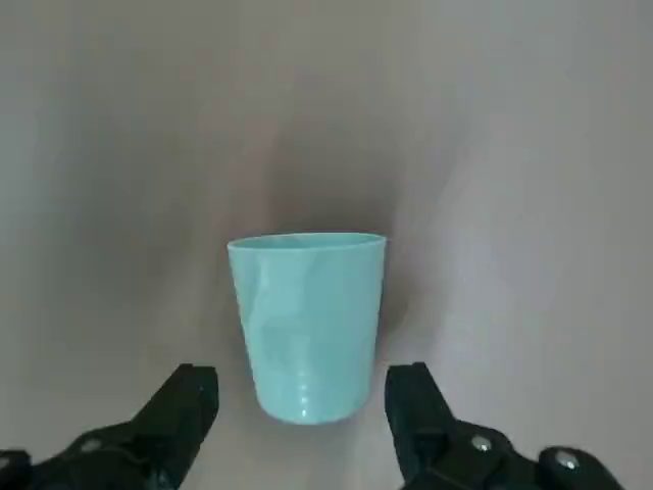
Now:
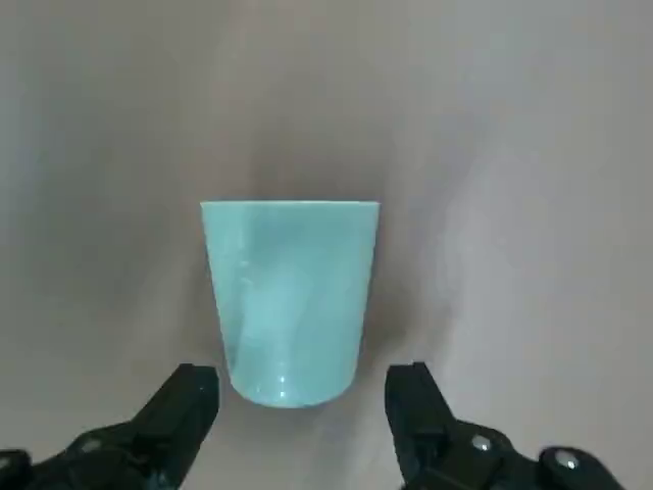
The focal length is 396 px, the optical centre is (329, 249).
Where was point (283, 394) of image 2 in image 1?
[304, 412]
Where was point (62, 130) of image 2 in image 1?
[96, 175]
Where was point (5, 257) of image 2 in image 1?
[50, 291]
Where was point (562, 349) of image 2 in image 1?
[557, 361]
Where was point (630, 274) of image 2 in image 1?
[618, 290]
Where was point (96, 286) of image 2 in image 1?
[131, 315]
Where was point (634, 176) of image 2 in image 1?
[619, 200]
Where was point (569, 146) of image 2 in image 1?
[558, 174]
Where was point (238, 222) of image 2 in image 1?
[259, 266]
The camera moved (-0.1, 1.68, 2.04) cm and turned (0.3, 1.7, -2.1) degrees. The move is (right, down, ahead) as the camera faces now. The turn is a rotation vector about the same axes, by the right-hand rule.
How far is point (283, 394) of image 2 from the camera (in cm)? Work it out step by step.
In image 1: (304, 412)
Lens distortion: small
With the camera's turn undone = (304, 412) rotated by (-0.3, -1.7, 2.1) degrees = (286, 414)
Parallax in y = 414 − 394 = 20 px
Pixels from centre = 414 − 249 = 165 px
Depth = (focal length × move down − pixels from centre × move ahead) / parallax = (396 × 1.68 − 165 × 2.04) / 20 = (665.28 − 336.6) / 20 = 328.68 / 20 = 16.4 cm
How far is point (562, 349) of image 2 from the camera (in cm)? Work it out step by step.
In image 1: (557, 361)
Lens distortion: small
With the camera's turn undone = (557, 361) rotated by (-0.3, -1.7, 2.1) degrees = (538, 369)
Parallax in x = 538 − 562 = -24 px
Pixels from centre = 538 − 329 = 209 px
Depth = (focal length × move right − pixels from centre × move ahead) / parallax = (396 × (-0.1) − 209 × 2.04) / (-24) = (-39.6 − 426.36) / (-24) = -465.96 / (-24) = 19.4 cm
